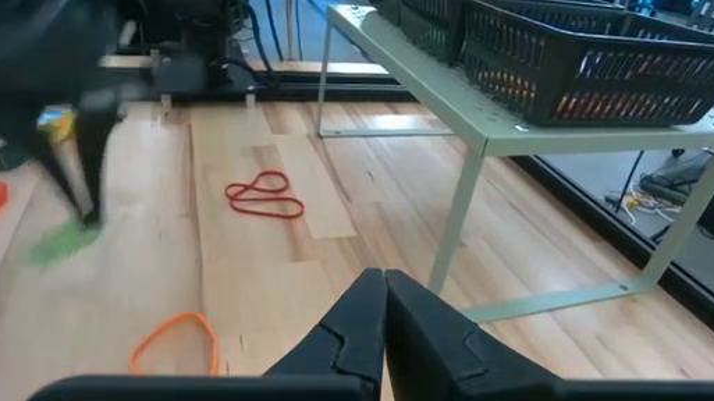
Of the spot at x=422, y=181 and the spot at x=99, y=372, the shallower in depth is the spot at x=99, y=372.
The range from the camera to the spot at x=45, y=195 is 388 millimetres.
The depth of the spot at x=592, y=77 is 242 millimetres.
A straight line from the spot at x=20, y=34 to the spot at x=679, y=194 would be 2961 millimetres long.
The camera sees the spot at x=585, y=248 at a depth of 440 millimetres.
